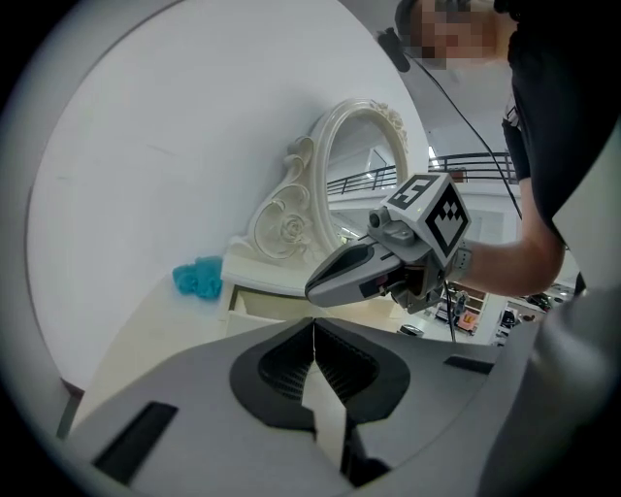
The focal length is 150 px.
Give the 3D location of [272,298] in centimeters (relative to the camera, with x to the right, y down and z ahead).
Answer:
(-7.0, 9.1, 24.6)

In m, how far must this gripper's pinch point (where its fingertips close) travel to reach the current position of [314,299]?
0.039

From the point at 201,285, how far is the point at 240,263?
0.294ft

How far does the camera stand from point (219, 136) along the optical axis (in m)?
0.256

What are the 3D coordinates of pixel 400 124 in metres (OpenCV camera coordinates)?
(0.394, -0.546, 0.480)

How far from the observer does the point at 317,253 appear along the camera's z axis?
40.5cm

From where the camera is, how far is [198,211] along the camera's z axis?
0.267 meters

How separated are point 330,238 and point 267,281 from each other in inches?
9.25

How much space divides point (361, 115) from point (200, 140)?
1.727 ft

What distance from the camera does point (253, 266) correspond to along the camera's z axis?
10.64 inches

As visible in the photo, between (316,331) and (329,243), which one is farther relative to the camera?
(329,243)

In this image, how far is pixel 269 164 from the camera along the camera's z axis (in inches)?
13.01

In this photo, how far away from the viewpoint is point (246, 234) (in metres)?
0.312

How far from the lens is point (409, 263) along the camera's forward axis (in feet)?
0.380

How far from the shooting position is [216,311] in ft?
0.737

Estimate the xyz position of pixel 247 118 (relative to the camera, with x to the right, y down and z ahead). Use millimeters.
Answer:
(-156, -315, 275)

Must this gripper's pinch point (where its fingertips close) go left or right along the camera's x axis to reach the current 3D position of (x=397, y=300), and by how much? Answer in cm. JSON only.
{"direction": "right", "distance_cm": 9.9}

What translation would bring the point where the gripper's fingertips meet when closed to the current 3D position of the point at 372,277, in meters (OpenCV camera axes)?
(0.048, -0.025, 0.020)

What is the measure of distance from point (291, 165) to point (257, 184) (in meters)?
0.094

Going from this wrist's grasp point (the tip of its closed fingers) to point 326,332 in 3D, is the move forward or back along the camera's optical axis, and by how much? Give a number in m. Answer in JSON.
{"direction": "back", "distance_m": 0.020}

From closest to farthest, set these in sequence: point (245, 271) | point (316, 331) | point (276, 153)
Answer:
point (316, 331), point (245, 271), point (276, 153)

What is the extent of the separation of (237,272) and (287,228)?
15.7cm

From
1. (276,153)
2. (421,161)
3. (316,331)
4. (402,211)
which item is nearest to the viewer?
(316,331)

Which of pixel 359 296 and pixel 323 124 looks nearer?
pixel 359 296

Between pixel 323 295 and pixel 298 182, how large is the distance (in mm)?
283

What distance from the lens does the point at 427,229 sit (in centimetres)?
10.4

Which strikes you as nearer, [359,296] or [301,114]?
[359,296]
